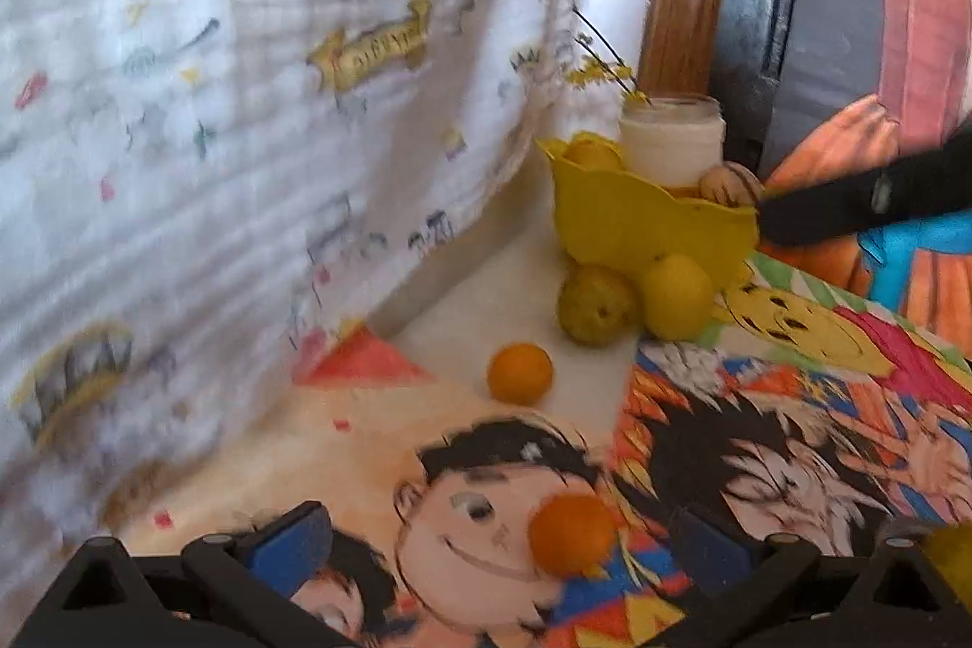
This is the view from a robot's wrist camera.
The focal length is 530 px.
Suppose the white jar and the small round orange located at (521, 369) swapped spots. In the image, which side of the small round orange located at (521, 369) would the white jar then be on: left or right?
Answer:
left
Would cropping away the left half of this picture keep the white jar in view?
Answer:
yes
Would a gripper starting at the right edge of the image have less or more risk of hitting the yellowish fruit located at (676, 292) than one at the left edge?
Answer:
more
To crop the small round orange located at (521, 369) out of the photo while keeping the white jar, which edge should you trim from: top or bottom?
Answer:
bottom
